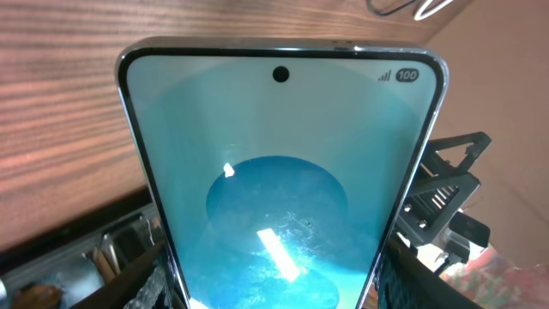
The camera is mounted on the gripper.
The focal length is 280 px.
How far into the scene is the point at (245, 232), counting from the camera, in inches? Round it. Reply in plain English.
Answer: The scene depth at the point at (245, 232) is 3 in.
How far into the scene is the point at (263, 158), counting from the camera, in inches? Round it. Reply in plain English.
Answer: The scene depth at the point at (263, 158) is 3 in.
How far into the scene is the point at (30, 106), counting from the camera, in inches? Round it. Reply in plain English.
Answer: The scene depth at the point at (30, 106) is 5 in.
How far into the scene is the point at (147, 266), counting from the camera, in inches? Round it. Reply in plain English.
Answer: The scene depth at the point at (147, 266) is 3 in.
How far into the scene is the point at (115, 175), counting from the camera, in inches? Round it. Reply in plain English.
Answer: The scene depth at the point at (115, 175) is 9 in.
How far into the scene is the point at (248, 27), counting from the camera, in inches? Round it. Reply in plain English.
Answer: The scene depth at the point at (248, 27) is 7 in.
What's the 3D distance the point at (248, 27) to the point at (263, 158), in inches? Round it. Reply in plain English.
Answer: The point at (248, 27) and the point at (263, 158) sit about 6 in from each other.
